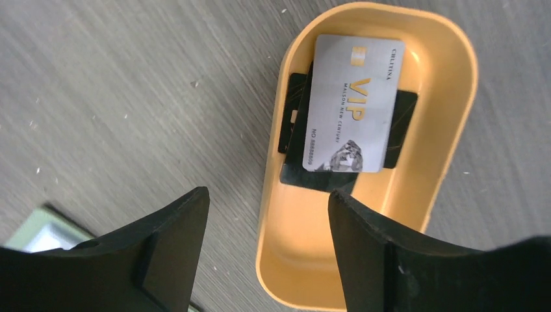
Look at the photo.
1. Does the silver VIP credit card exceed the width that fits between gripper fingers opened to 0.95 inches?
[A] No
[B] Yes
[B]
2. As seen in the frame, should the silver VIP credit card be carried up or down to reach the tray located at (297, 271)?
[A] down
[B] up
[A]
